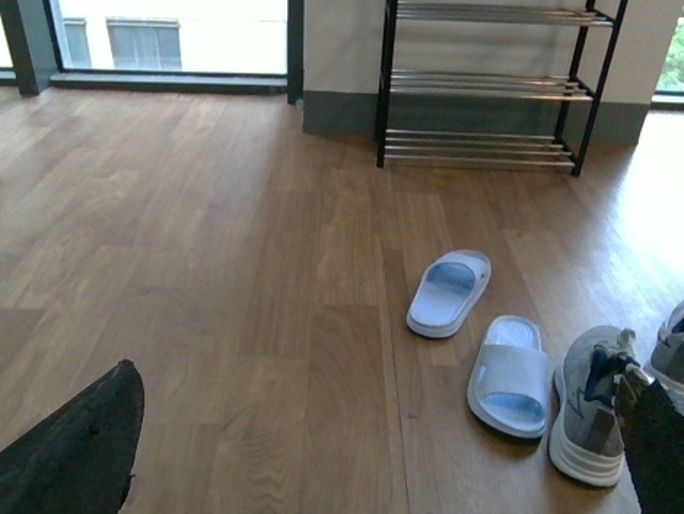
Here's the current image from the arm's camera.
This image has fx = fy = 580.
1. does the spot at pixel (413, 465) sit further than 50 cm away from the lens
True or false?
true
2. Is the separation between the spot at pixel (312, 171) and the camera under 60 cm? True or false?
false
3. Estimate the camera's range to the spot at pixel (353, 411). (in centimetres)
75.6 cm
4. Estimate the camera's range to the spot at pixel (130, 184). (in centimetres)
131.2 cm
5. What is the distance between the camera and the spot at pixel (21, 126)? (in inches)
63.5 in
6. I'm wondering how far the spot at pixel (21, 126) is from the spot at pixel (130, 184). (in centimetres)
56.2 cm
